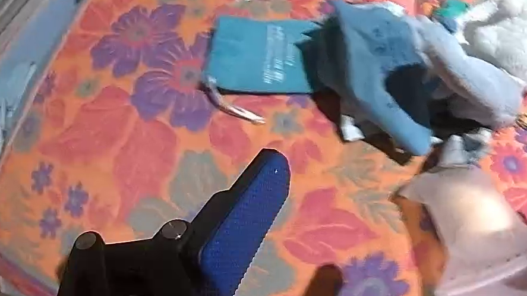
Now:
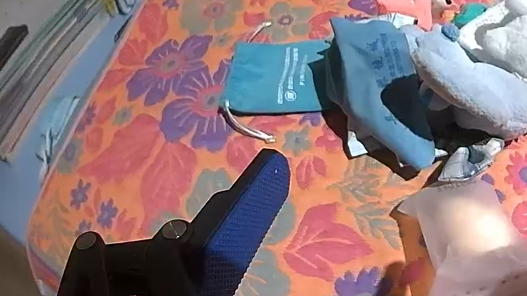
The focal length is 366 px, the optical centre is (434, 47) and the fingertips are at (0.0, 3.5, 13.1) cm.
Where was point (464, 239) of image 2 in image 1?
[471, 221]
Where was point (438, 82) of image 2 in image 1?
[450, 72]
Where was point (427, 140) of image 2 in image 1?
[426, 128]
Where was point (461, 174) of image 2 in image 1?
[462, 160]
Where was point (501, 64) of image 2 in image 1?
[490, 60]
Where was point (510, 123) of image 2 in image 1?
[502, 115]
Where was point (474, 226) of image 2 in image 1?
[478, 209]
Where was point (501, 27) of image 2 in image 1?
[489, 25]
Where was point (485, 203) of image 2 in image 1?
[483, 188]
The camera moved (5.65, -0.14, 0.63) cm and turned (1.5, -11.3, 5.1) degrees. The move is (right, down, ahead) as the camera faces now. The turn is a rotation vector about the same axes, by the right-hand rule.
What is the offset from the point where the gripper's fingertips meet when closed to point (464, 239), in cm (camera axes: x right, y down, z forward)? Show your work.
Same point in image 1: (471, 221)
Lens distortion: noticeable, but triangulation still works here
Without the rotation = (471, 221) rotated by (-1.5, 11.3, -5.1) degrees = (564, 234)
Disparity in x = 564 - 464 = 100 px
Pixels from centre = 564 - 434 = 130 px
Depth = (focal length × move right - pixels from centre × move ahead) / disparity = (366 × 5.65 - 130 × 0.63) / 100 = (2067.9 - 81.9) / 100 = 1986 / 100 = 19.9 cm
Right of the camera ≈ 1.8 cm
Down from the camera ≈ 11.6 cm
Offset = (right, down, depth) - fingertips = (1.8, 11.6, 19.9) - (0.0, 3.5, 13.1) = (1.8, 8.1, 6.8) cm
If I closed now, would that point be between the fingertips? no
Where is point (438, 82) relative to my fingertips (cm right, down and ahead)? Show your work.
Same point in image 1: (450, 72)
Lens distortion: small
Without the rotation = (450, 72) rotated by (-1.5, 11.3, -5.1) degrees = (527, 78)
Disparity in x = 527 - 438 = 89 px
Pixels from centre = 527 - 434 = 93 px
Depth = (focal length × move right - pixels from centre × move ahead) / disparity = (366 × 5.65 - 93 × 0.63) / 89 = (2067.9 - 58.59) / 89 = 2009.31 / 89 = 22.6 cm
Right of the camera = (x - centre x) × depth / focal length = (438 - 434) × 22.6 / 366 = 0.2 cm
Down from the camera = (y - centre y) × depth / focal length = (82 - 47) × 22.6 / 366 = 2.2 cm
Offset = (right, down, depth) - fingertips = (0.2, 2.2, 22.6) - (0.0, 3.5, 13.1) = (0.2, -1.3, 9.5) cm
If I closed now, would that point be between the fingertips? no
